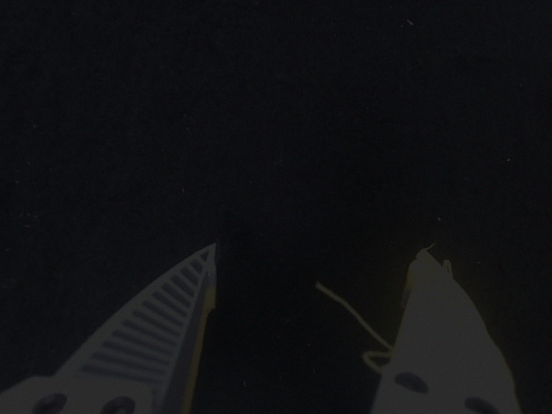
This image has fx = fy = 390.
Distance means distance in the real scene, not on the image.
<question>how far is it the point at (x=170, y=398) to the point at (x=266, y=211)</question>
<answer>Between the point at (x=170, y=398) and the point at (x=266, y=211), the distance is 0.090 m.</answer>
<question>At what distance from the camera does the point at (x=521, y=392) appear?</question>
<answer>From the viewpoint of this photo, the point at (x=521, y=392) is 0.178 m away.</answer>
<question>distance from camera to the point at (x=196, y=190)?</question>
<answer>Seen from the camera, the point at (x=196, y=190) lies at a depth of 0.154 m.</answer>
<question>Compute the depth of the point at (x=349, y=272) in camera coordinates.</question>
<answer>The scene depth at the point at (x=349, y=272) is 0.165 m.</answer>
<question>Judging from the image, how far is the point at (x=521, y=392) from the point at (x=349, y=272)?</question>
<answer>The distance from the point at (x=521, y=392) to the point at (x=349, y=272) is 0.100 m.</answer>
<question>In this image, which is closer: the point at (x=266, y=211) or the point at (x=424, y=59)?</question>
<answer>Of the point at (x=266, y=211) and the point at (x=424, y=59), the camera is closer to the point at (x=266, y=211).</answer>
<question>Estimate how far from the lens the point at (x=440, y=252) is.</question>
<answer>The point at (x=440, y=252) lies at roughly 0.179 m from the camera.</answer>
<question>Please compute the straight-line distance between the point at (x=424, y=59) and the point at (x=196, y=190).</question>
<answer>As the crow flies, the point at (x=424, y=59) to the point at (x=196, y=190) is 0.131 m.</answer>
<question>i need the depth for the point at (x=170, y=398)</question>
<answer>In this image, the depth of the point at (x=170, y=398) is roughly 0.079 m.</answer>
